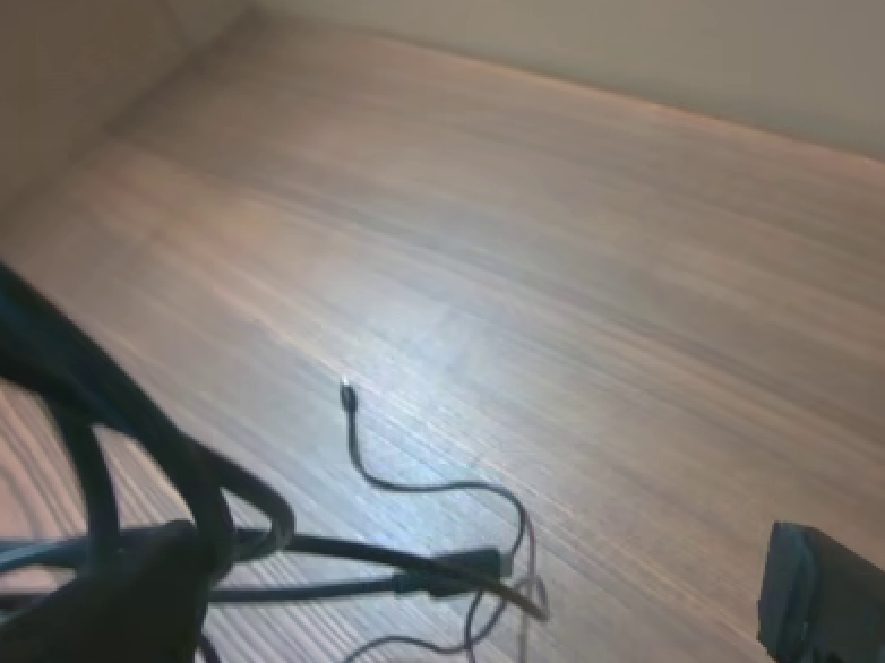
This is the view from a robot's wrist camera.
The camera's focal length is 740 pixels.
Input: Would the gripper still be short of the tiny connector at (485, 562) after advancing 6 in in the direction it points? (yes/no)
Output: yes
